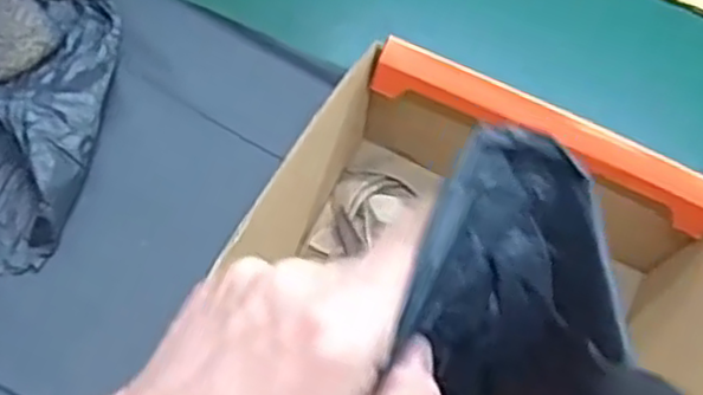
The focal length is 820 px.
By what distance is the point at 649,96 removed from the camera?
2.152ft

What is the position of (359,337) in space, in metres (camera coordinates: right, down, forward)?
(0.001, 0.036, 0.216)

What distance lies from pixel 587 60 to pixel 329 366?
51.6 centimetres

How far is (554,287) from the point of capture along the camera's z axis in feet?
0.860

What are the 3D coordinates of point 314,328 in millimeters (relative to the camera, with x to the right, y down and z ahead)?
(-10, 33, 211)

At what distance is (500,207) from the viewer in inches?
10.19

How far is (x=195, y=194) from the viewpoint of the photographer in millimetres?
445

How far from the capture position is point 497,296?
0.267 m

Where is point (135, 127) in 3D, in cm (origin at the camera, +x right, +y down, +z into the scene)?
(-11.9, -3.9, 43.7)

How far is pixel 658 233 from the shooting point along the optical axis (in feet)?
1.586

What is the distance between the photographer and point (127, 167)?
0.432 m

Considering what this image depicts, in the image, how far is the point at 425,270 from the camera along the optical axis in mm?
237

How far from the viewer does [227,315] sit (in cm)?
22.5
